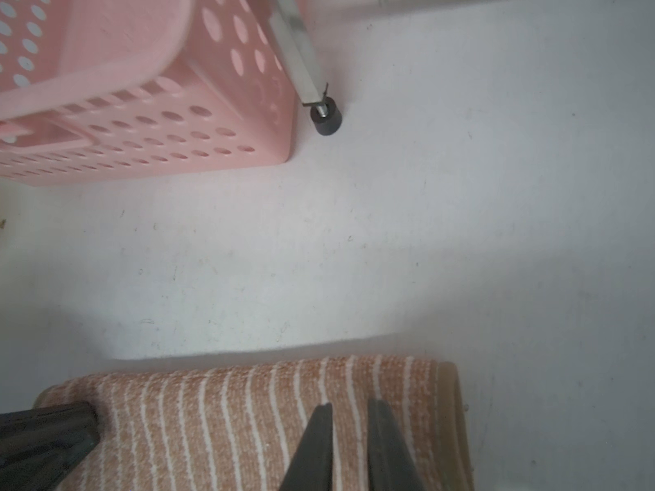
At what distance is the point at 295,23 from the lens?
0.351 feet

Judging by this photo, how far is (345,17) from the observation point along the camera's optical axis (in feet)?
0.551

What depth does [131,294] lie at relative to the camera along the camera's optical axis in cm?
17.3

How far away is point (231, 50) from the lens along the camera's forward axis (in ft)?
0.347

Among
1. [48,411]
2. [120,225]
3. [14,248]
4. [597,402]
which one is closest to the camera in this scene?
[597,402]

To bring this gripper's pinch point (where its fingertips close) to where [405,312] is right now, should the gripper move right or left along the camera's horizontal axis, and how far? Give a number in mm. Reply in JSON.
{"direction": "right", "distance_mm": 39}

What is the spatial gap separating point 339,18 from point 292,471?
20.6cm

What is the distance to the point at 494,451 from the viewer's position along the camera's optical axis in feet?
0.371

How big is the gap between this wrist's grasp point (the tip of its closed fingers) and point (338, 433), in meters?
0.032

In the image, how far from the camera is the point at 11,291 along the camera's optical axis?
203mm

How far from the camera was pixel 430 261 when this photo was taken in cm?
13.2

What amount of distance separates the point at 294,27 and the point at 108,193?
175mm

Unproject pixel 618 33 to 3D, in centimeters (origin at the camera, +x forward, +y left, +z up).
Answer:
(13.0, -13.1, 8.9)

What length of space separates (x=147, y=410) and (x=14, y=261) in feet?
0.585

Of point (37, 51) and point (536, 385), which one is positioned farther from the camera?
point (37, 51)

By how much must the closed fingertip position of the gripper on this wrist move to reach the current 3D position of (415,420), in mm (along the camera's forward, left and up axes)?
(12, -36, -10)

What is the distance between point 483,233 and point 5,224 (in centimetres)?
35.0

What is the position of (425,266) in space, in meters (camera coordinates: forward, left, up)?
(0.132, -0.046, -0.010)

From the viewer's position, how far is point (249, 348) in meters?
0.146

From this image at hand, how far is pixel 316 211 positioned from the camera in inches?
5.95

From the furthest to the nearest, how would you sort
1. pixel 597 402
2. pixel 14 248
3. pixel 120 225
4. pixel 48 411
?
1. pixel 14 248
2. pixel 120 225
3. pixel 48 411
4. pixel 597 402

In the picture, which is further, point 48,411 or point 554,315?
point 48,411

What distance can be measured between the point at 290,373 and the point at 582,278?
130mm

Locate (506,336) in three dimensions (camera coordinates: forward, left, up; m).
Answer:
(0.119, -0.076, -0.037)

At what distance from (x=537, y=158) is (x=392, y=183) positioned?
0.064m

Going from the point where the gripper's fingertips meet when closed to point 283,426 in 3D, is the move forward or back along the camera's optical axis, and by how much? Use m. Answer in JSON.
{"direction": "forward", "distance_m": 0.030}

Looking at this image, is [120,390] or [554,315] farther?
[120,390]
